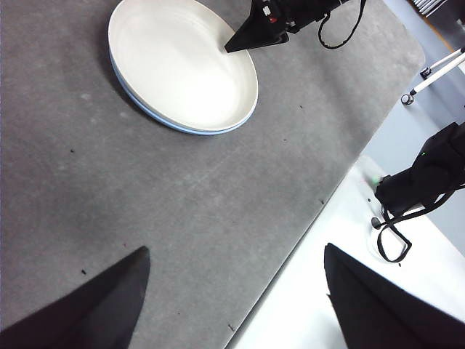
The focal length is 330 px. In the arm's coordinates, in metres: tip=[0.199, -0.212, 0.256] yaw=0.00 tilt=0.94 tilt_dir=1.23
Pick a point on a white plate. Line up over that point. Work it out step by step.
White plate: at (173, 65)
Spot straight below the gripper: (136, 317)
Error right in the picture ~ 0.001 m
Error up in the picture ~ 0.308 m
Picture right, in the arm's axes = (cos(yaw), sin(yaw)) = (cos(0.00), sin(0.00)) = (1.000, 0.000)
Picture up, in the arm's axes = (-sin(yaw), cos(yaw)) = (0.000, 1.000)
Move = error right * picture right + error up * picture up = 0.001 * (1.000, 0.000) + 0.308 * (0.000, 1.000) = (0.001, 0.308) m
Target = tip + move = (0.199, -0.212) + (0.001, 0.308) = (0.200, 0.096) m
Length of the move = sqrt(0.001**2 + 0.308**2) = 0.308 m
Lined up already (within 0.02 m)? 0.308 >= 0.02, so no
